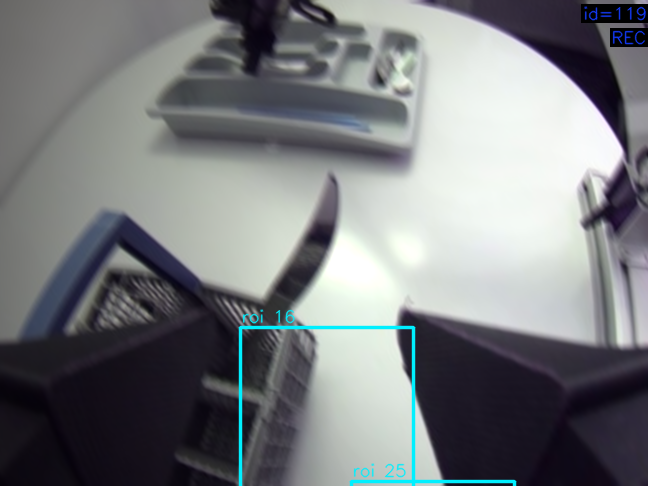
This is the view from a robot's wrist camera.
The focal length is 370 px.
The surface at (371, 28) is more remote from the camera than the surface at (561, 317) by 22.9 cm.
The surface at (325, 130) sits 41.1 cm from the camera.
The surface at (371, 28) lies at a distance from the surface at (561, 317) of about 50.4 cm.
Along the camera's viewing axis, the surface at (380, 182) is 41.5 cm out.
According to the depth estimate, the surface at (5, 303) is 37.4 cm from the camera.
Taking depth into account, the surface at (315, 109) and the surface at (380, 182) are 15.2 cm apart.
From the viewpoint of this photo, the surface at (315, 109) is 48.5 cm away.
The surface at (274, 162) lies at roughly 44.9 cm from the camera.
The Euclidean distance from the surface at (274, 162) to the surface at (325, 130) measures 7.9 cm.
